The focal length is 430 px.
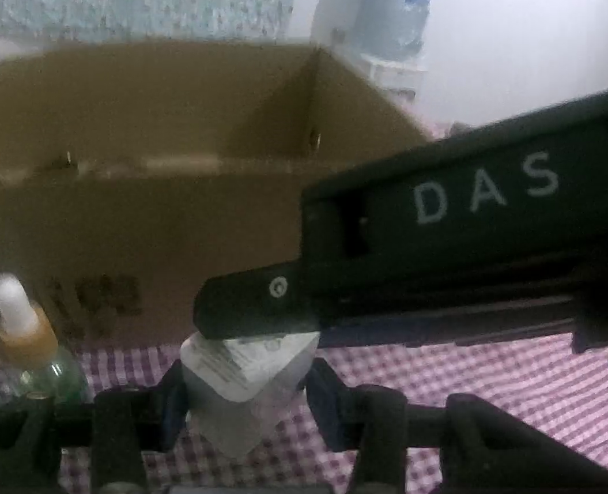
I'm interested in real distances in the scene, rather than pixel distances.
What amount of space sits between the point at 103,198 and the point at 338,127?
23.4 centimetres

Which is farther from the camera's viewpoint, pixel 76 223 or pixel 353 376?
pixel 353 376

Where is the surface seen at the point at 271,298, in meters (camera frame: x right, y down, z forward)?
(-0.007, 0.012, 0.095)

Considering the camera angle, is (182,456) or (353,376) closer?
(182,456)

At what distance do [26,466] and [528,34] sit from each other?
2.263m

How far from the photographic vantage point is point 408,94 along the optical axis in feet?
4.793

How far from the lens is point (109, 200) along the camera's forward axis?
6.73 inches

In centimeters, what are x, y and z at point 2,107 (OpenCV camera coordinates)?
(-27.2, -13.5, 30.7)

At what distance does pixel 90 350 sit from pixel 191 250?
0.101m

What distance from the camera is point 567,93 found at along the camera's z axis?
200.4 cm

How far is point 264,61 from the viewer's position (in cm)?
36.5

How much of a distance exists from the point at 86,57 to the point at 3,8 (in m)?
1.194

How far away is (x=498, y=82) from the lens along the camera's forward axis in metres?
1.823

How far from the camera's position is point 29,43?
1096mm

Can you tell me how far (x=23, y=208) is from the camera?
15.8cm

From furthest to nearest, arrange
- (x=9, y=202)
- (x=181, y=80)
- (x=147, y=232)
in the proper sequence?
1. (x=181, y=80)
2. (x=147, y=232)
3. (x=9, y=202)

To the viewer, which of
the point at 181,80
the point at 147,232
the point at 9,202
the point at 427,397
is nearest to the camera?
the point at 9,202

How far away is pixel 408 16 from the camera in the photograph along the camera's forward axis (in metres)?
1.297

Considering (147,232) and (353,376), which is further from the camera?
(353,376)

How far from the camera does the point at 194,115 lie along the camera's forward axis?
0.379 metres

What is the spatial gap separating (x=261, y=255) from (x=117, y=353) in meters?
0.110

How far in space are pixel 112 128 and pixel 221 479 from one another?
1.049 feet

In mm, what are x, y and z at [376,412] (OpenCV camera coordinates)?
(18, 38, 93)
